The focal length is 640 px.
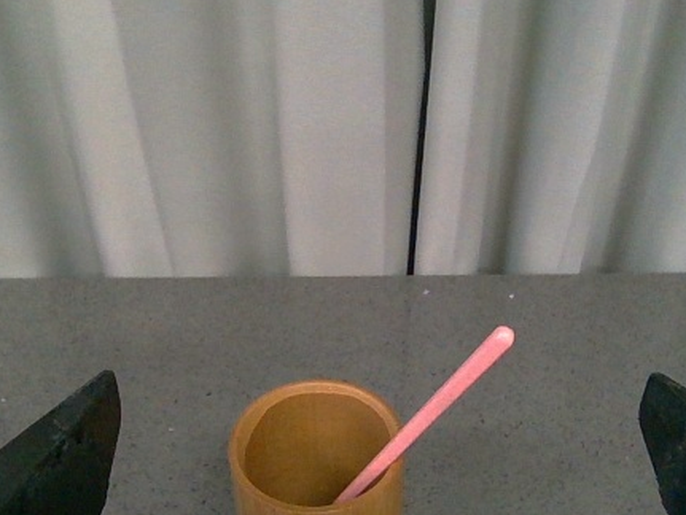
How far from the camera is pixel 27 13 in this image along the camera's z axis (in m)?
0.545

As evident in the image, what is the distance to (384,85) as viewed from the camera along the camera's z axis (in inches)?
21.56

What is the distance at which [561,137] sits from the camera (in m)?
0.596

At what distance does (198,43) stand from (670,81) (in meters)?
0.438

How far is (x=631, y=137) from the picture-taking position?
0.641 m

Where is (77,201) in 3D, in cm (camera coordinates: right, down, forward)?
(-27.9, -5.9, 65.1)

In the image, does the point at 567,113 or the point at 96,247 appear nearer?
the point at 567,113

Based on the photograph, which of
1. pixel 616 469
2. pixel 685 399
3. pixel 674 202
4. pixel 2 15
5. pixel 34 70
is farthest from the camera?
pixel 674 202

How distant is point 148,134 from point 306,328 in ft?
0.747

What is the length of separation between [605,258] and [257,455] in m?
0.541

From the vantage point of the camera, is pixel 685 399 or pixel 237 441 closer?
pixel 685 399

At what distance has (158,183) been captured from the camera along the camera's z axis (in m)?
0.594

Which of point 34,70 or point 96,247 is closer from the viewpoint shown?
point 34,70

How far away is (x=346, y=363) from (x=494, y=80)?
0.282 metres

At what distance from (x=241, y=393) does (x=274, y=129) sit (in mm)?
249

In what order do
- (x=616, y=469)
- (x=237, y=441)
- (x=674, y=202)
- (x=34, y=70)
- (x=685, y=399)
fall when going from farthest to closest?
1. (x=674, y=202)
2. (x=34, y=70)
3. (x=616, y=469)
4. (x=237, y=441)
5. (x=685, y=399)

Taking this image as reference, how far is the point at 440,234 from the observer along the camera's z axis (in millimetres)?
640

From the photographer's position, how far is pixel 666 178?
64.7 cm

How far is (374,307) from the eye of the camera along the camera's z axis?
616 mm

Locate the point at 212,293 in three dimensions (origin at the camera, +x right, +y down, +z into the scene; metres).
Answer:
(-0.132, 0.036, 0.638)

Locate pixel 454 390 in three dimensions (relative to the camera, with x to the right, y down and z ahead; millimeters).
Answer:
(42, 50, 242)

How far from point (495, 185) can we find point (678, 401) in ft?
1.871

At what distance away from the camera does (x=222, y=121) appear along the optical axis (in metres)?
0.584
